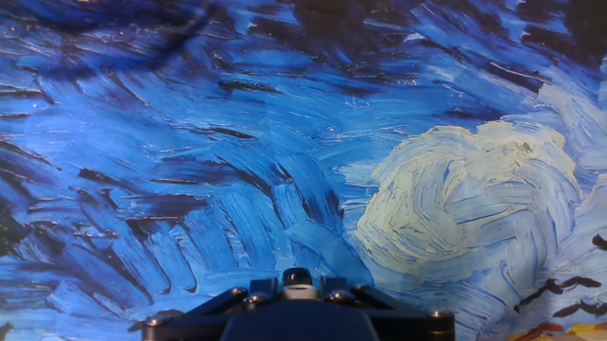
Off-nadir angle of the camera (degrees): 4 deg
